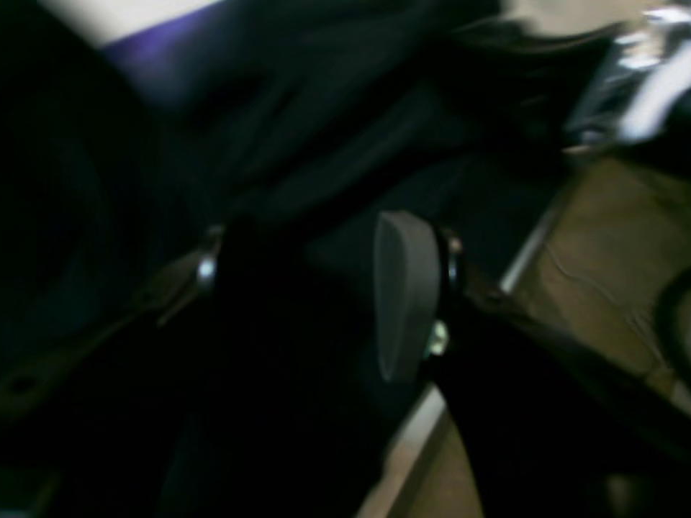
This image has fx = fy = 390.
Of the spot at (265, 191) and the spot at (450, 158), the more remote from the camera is the spot at (450, 158).
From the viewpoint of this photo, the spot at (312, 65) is 173 millimeters away.
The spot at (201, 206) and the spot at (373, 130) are 82 millimeters apart.
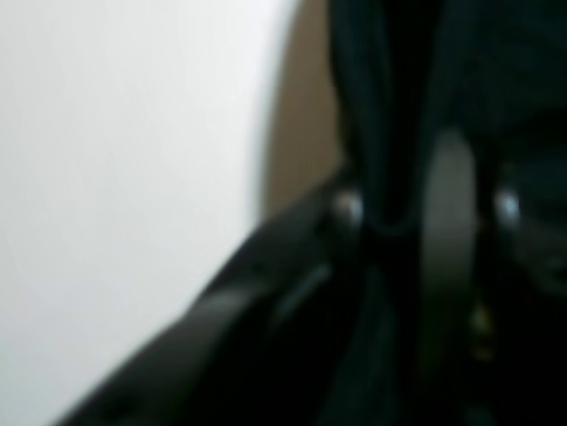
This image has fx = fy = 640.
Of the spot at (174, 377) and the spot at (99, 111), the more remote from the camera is the spot at (99, 111).
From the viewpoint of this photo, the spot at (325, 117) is 124 millimeters away.
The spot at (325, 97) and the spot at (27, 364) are 70 millimeters apart.
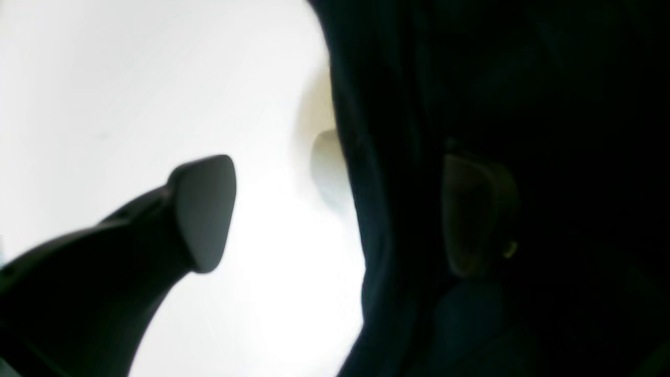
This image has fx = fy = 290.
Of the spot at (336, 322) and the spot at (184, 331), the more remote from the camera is the spot at (184, 331).
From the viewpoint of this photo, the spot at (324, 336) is 132 millimeters away.
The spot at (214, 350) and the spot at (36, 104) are 175 millimeters apart.
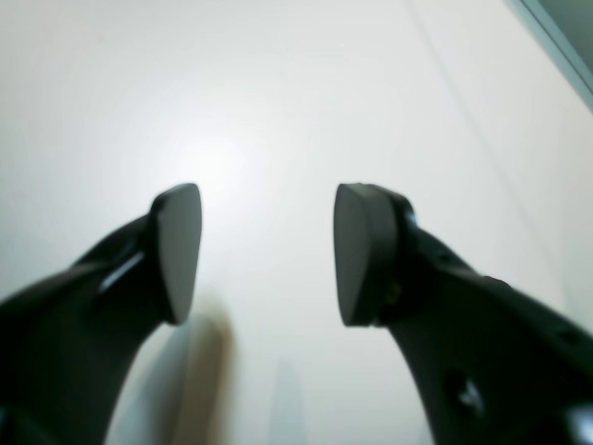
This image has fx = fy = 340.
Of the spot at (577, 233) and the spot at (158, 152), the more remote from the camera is the spot at (577, 233).
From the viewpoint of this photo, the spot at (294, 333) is 171 millimeters away.
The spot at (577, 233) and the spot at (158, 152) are 404 millimeters apart.
